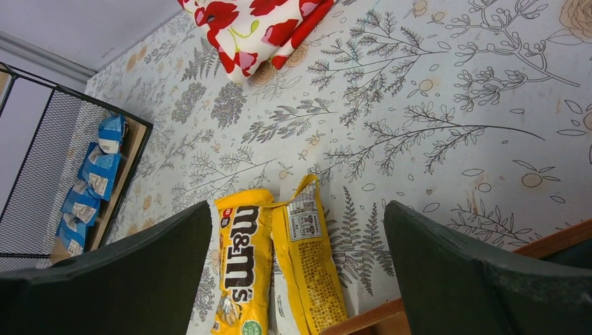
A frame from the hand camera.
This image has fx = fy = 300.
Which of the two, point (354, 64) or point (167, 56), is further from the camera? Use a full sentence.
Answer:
Of point (354, 64) and point (167, 56), the more remote from the camera is point (167, 56).
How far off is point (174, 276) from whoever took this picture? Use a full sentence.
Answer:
The photo places point (174, 276) at a depth of 105 millimeters.
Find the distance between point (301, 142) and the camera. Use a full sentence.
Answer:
The depth of point (301, 142) is 266 millimeters.
